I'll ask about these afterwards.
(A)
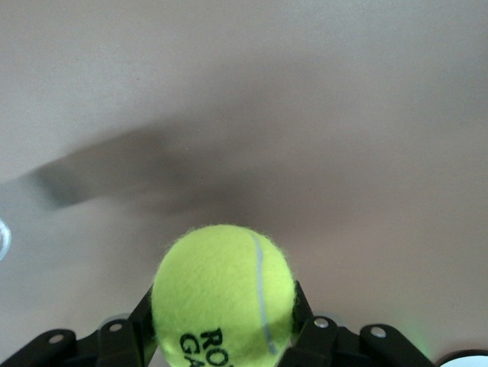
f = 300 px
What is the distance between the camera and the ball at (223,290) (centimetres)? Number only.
10.6
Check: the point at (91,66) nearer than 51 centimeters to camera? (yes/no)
yes
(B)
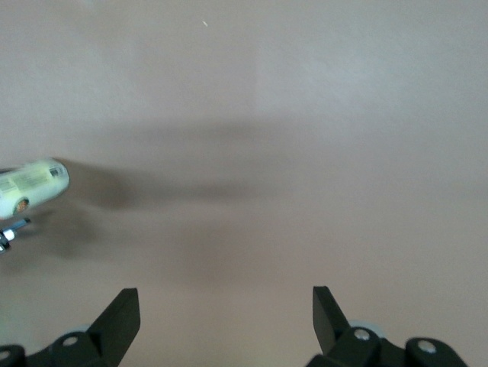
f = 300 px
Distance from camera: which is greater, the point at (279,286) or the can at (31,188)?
point at (279,286)
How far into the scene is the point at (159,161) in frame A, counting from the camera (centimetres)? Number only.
42.3
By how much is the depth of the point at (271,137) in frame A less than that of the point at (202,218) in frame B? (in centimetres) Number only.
16.1
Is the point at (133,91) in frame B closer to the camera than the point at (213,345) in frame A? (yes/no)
no
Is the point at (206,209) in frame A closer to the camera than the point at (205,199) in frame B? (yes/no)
yes
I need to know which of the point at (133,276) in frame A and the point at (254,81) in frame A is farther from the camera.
point at (133,276) in frame A
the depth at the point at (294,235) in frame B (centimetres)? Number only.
52.9
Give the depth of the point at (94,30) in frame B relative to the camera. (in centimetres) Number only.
48.2
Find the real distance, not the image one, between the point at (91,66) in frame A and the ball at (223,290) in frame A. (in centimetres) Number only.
37.9
